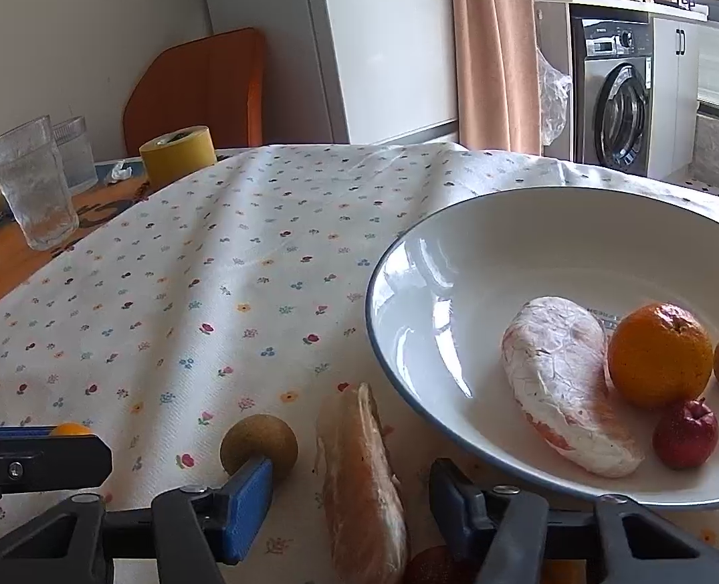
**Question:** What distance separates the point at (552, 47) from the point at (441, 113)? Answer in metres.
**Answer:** 0.547

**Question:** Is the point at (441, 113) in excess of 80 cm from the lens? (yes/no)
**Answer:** Yes

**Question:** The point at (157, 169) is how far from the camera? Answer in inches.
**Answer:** 19.1

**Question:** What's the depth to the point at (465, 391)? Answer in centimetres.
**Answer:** 18.5

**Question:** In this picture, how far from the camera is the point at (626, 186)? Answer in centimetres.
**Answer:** 35.4

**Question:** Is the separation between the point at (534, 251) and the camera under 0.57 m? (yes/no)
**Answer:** Yes

